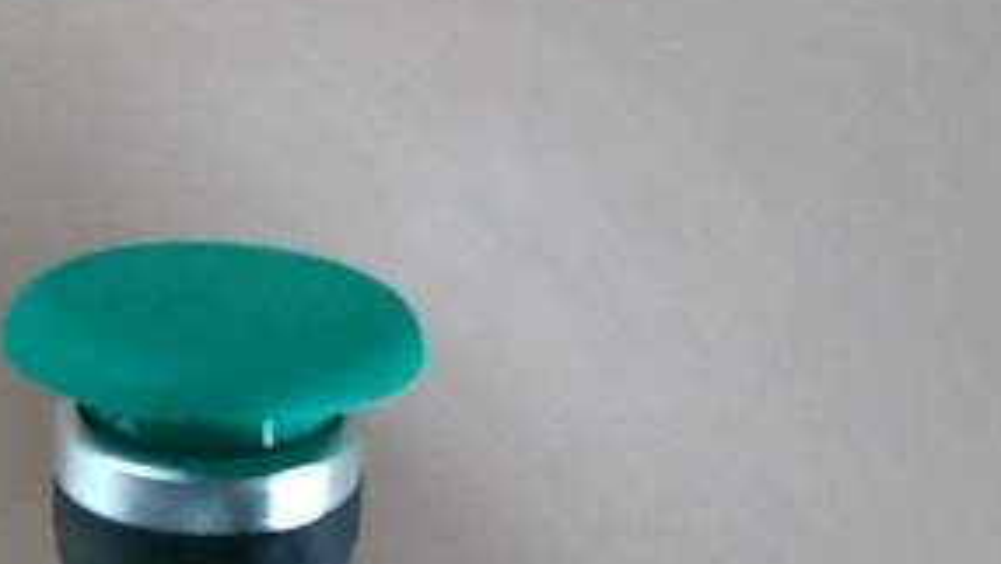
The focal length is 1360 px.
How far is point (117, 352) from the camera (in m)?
0.123
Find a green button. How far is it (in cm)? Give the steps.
Pixel: (187, 345)
Edge pixels: (5, 348), (421, 348)
Size in pixels = 421 − 5 = 416 px
Real size ≈ 3.9 cm
Distance from the camera = focal length × real size / size in pixels = 1360 × 3.9 / 416 = 12.8 cm
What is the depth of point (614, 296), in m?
0.336
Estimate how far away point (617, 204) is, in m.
0.335
